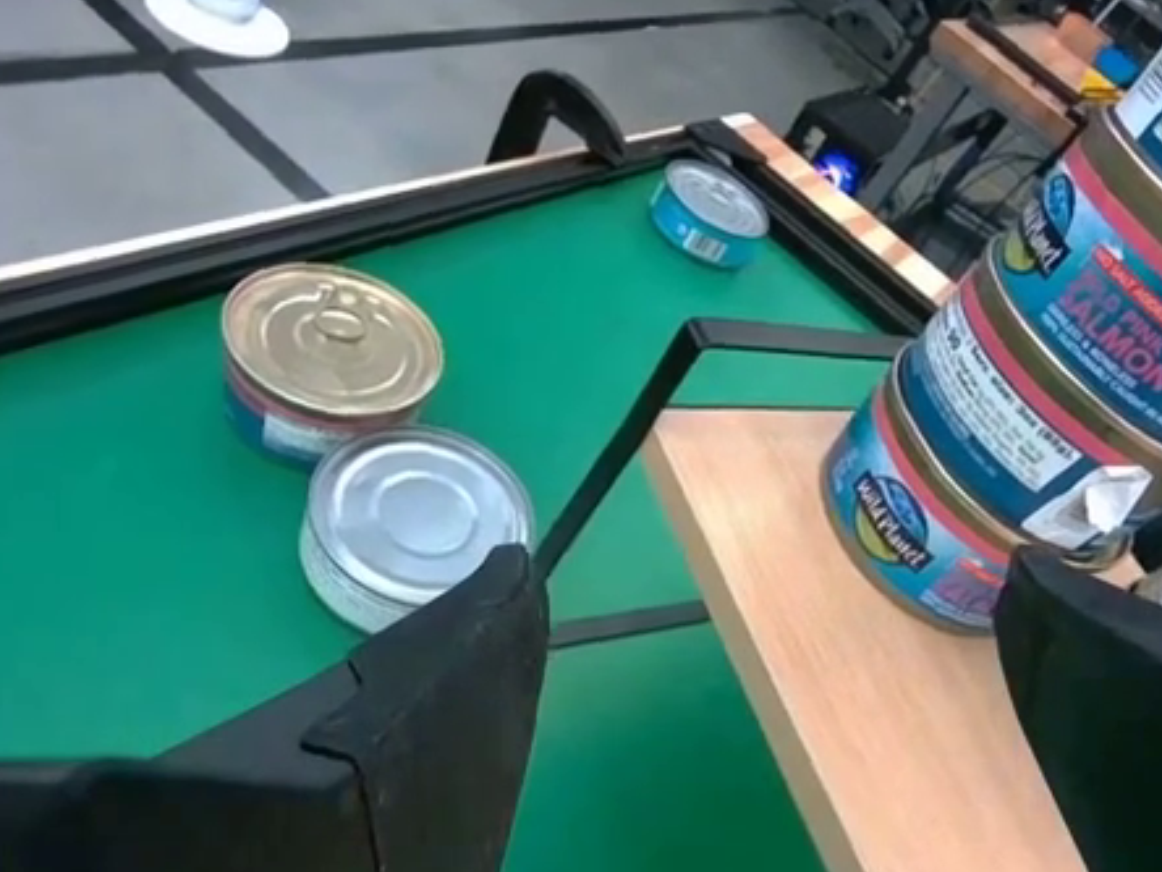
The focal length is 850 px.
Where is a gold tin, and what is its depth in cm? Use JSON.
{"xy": [331, 341], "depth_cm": 35.6}
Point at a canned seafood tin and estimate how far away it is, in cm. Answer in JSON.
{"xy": [417, 504], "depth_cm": 33.4}
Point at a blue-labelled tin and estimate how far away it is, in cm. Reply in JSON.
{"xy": [1063, 472], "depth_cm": 20.5}
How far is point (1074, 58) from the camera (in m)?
2.17
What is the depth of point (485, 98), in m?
2.38
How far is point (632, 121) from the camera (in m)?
2.74
